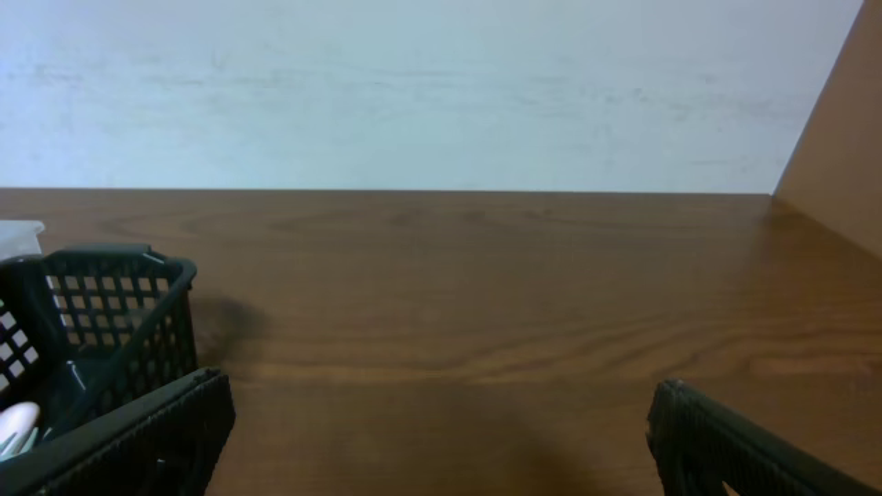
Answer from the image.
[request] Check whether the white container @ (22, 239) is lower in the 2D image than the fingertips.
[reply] No.
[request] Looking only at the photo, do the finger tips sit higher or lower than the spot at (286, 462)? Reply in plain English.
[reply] In the photo, the finger tips appear higher than the spot at (286, 462).
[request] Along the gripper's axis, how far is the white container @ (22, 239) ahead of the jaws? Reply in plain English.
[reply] The forward offset of the white container @ (22, 239) from the gripper's fingertips along the gripper's pointing direction is 21.8 centimeters.
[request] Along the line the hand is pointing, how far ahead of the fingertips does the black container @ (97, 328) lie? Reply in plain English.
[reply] Looking down the gripper's axis, the fingertips are behind the black container @ (97, 328) by 18.8 centimeters.
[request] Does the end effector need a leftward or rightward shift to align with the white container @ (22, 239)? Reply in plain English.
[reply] Relative to my fingers, the white container @ (22, 239) is on my left.
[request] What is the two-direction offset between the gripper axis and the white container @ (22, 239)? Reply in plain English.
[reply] The alignment correction needed for the white container @ (22, 239) in the tool frame is 30.0 centimeters to the left and 5.7 centimeters down.
